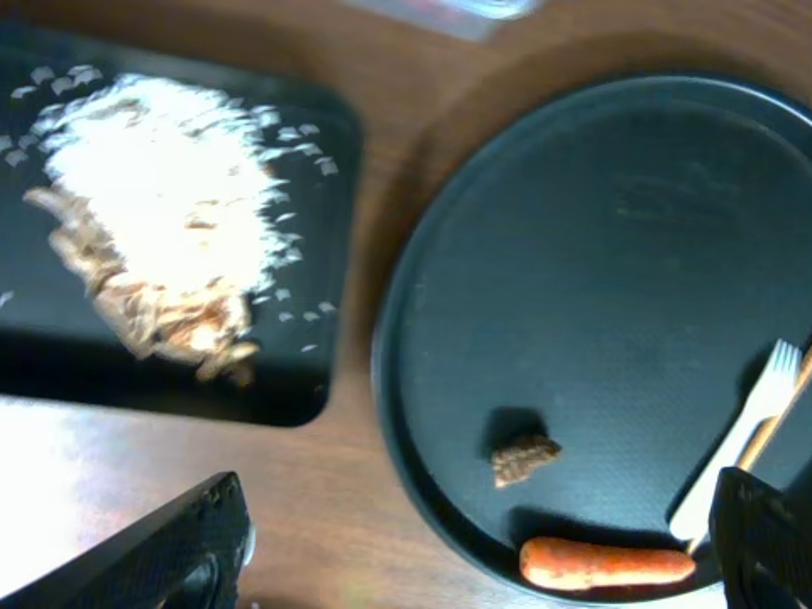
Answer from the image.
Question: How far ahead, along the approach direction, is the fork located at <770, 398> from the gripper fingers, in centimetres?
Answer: Around 24.9 centimetres forward.

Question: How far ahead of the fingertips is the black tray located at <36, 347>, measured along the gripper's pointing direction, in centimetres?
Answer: It's 20.3 centimetres.

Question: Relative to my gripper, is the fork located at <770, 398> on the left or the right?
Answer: Right, that's it.

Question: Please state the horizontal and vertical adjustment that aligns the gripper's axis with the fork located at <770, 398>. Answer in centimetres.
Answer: Shift 20.4 centimetres right and 15.7 centimetres down.

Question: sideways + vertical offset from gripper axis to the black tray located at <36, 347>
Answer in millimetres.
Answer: Shift 261 millimetres left and 89 millimetres down.

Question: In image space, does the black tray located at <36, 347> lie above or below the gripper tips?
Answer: In the picture, the black tray located at <36, 347> is above the gripper tips.

